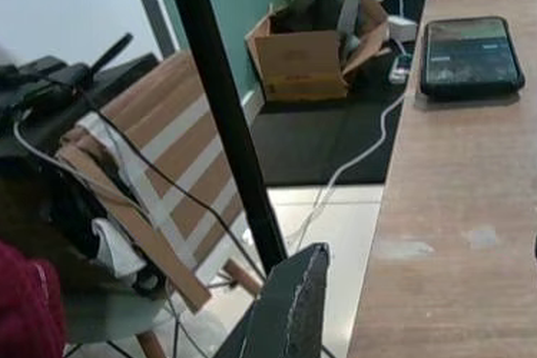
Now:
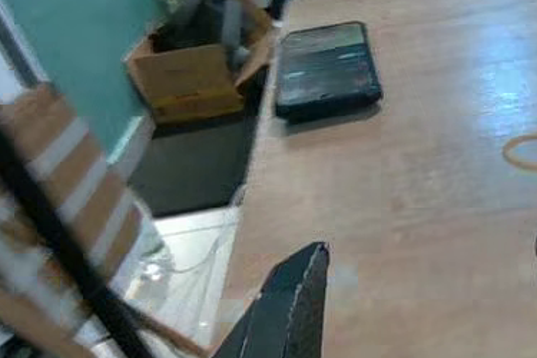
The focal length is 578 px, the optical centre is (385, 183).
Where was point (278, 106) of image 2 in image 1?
[424, 84]
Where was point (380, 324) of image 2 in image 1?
[520, 279]
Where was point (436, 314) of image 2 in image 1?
out of view
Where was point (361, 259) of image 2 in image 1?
[503, 224]
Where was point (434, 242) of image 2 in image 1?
out of view
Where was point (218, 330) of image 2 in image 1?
[373, 264]
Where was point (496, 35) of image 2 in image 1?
out of view
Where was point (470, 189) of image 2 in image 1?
out of view
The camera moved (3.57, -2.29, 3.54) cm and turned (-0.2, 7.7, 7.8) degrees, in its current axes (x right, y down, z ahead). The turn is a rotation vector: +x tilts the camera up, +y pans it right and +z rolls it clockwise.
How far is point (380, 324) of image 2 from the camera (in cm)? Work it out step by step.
Match in image 1: (520, 279)
Lens distortion: small
With the camera's turn undone = (520, 279) rotated by (0.2, -7.7, -7.8) degrees = (452, 261)
Parallax in x = 452 - 380 = 72 px
Pixels from centre = 452 - 385 = 67 px
Depth = (focal length × move right - pixels from centre × move ahead) / parallax = (578 × 3.57 - 67 × 3.54) / 72 = (2063.46 - 237.18) / 72 = 1826.28 / 72 = 25.4 cm
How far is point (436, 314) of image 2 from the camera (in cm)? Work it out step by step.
Match in image 1: out of view, so can't triangulate
Depth by eye ≈ 25.1 cm
